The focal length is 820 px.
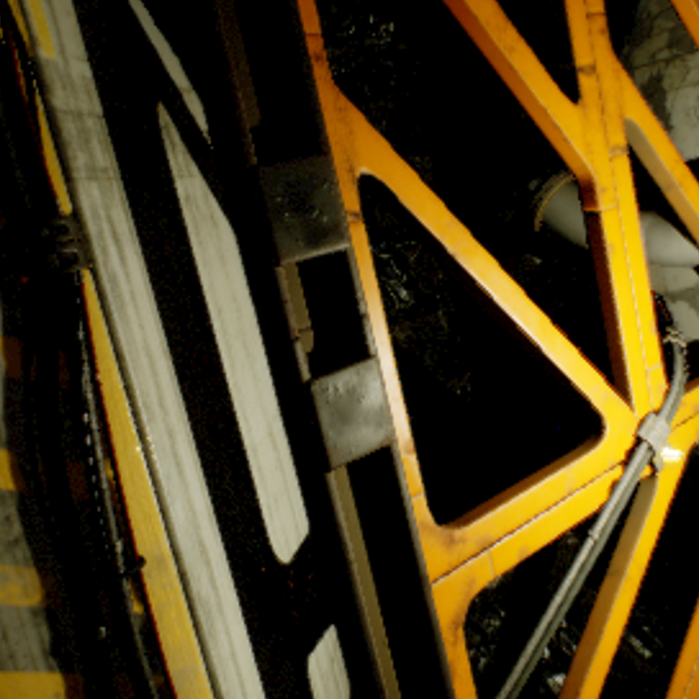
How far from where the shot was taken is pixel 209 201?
500 centimetres

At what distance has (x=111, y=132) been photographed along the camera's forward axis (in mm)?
3787

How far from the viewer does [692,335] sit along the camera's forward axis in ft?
26.2

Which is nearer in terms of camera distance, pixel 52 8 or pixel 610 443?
pixel 52 8

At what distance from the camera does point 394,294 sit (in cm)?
647

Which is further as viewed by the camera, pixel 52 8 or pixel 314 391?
pixel 314 391

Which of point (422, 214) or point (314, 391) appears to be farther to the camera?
point (422, 214)

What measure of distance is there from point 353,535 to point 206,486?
846mm

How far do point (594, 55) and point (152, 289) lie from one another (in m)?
3.36

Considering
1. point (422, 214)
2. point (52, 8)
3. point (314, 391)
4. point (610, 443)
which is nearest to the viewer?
point (52, 8)

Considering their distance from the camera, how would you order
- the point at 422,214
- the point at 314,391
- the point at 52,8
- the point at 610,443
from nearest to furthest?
the point at 52,8
the point at 314,391
the point at 422,214
the point at 610,443

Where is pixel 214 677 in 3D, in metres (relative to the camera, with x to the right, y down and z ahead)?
(-0.59, 1.47, 3.72)

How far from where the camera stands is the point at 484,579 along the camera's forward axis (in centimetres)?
479

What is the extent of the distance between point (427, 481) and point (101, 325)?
3976mm

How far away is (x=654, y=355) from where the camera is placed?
5.78m

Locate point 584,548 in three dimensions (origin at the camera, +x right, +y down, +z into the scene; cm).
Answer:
(152, 128, 521)

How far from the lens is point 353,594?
417 centimetres

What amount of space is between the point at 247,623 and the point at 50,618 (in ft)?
3.88

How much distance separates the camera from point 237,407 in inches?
187

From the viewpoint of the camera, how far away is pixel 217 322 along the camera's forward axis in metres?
4.69

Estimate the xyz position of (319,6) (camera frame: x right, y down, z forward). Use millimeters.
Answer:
(-171, -2139, 5139)

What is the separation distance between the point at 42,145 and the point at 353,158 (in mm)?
1546

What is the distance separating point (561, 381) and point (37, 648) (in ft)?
11.3
